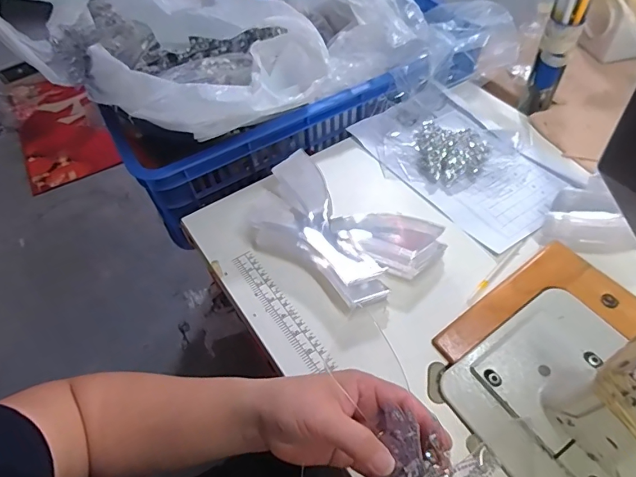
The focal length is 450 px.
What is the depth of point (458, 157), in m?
0.62
